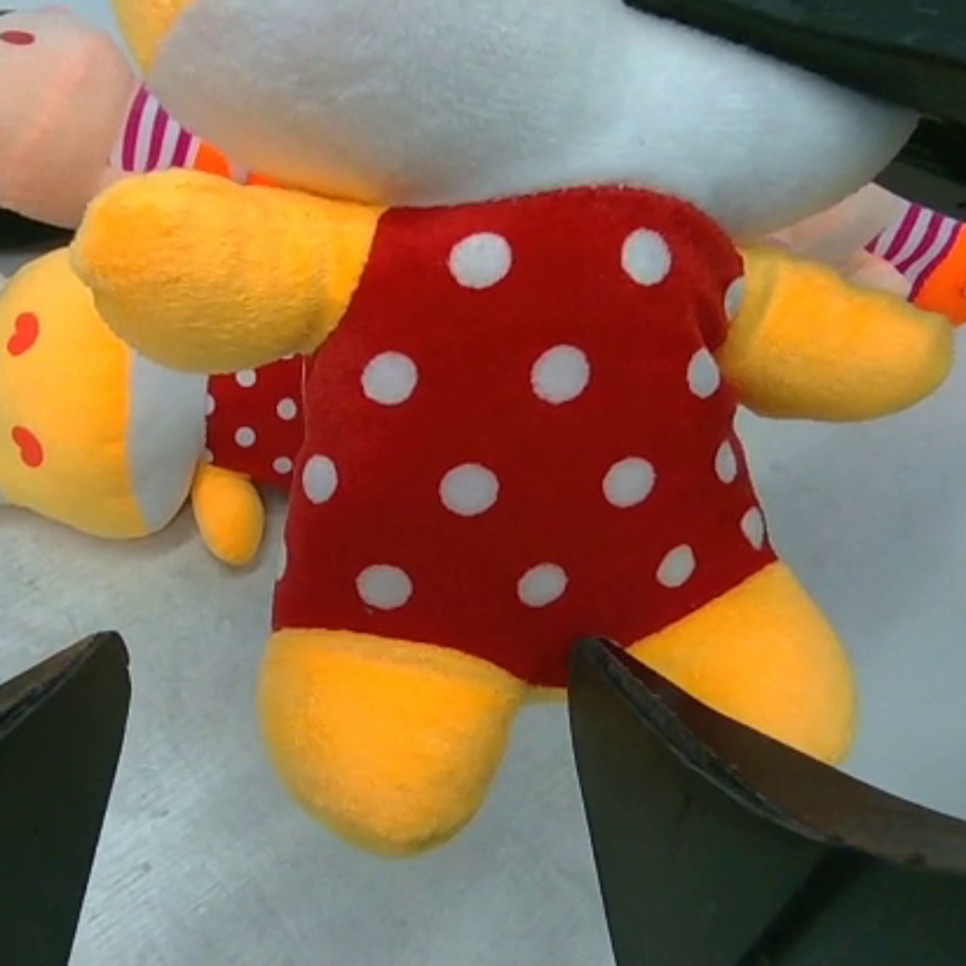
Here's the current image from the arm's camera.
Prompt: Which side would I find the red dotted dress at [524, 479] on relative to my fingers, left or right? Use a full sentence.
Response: Relative to the gripper, the red dotted dress at [524, 479] is on the right.

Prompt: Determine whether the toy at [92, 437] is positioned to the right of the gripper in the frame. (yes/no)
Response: no

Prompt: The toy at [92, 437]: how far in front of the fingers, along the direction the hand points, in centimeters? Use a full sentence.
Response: The approach depth from the fingertips to the toy at [92, 437] is about 15.4 cm.

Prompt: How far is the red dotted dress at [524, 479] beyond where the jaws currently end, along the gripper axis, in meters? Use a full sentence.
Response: Along the gripper's pointing direction, the red dotted dress at [524, 479] lies ahead of the fingertips by 0.012 m.

